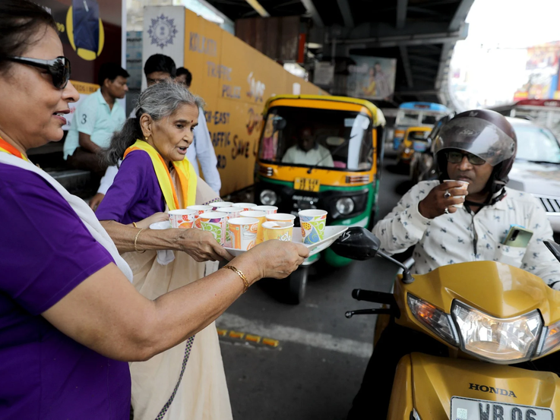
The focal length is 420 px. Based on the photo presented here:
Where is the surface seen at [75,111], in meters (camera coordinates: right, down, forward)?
(-2.09, -1.01, 4.29)

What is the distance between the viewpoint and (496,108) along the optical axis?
1600cm

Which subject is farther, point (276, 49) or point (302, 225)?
point (276, 49)

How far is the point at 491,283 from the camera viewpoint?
1623 millimetres

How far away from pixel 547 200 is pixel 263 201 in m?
3.35

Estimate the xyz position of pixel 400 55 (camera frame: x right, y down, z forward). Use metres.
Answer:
(7.43, -9.53, 26.07)

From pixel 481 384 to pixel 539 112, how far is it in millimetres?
10809

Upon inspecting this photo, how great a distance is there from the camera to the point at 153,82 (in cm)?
395

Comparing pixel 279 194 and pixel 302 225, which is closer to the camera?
pixel 302 225

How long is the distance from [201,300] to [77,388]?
0.37 metres

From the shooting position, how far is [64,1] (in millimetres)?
4508

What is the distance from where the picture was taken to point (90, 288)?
850mm

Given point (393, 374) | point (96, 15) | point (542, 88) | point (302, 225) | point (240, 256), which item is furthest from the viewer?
point (542, 88)

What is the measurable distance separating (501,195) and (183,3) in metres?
15.1

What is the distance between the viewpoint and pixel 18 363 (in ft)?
2.95

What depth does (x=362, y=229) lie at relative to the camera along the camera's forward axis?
1747mm

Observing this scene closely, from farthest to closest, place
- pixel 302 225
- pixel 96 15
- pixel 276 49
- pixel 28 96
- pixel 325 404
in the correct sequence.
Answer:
pixel 276 49
pixel 96 15
pixel 325 404
pixel 302 225
pixel 28 96

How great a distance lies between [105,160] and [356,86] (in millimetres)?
22444

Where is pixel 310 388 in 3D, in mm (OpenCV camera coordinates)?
(223, 1312, 3105)

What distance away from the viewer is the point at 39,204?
2.71ft

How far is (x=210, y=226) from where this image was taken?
60.1 inches

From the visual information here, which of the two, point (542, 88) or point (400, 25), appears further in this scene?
point (542, 88)

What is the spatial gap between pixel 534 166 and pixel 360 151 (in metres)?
2.56
